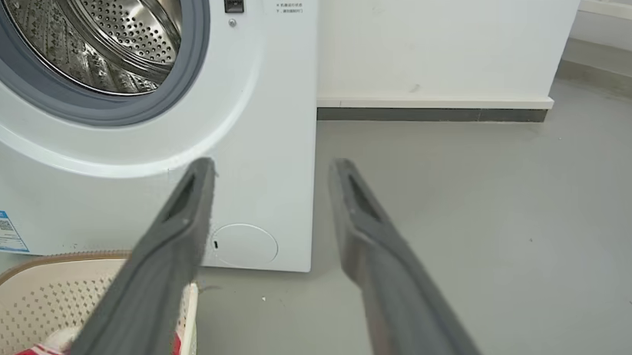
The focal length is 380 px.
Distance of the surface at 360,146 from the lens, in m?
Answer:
About 1.058 meters from the camera.
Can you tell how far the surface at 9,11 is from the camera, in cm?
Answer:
Looks like 47.5 centimeters.
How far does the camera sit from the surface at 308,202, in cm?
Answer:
Roughly 57.8 centimeters.
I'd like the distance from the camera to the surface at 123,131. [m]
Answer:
That's 0.515 meters.
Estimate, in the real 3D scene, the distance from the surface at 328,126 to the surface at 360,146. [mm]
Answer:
Approximately 128 millimeters.
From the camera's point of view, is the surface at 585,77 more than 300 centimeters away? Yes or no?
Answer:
no
